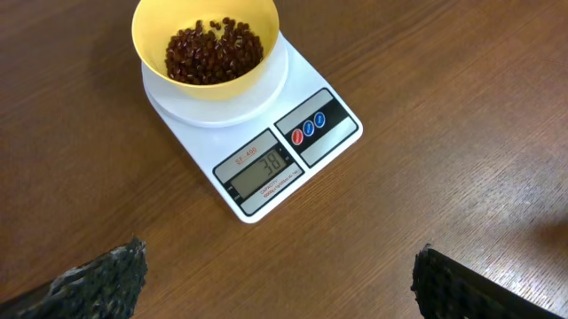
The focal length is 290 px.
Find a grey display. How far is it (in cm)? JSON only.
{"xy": [269, 165], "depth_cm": 27.2}
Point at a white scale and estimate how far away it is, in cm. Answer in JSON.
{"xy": [261, 138], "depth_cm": 27.6}
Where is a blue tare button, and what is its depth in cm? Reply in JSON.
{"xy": [318, 118], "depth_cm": 28.7}
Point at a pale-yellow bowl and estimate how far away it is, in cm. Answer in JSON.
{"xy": [162, 16], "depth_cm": 25.7}
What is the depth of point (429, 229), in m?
0.280
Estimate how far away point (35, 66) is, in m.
0.312
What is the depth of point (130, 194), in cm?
27.6
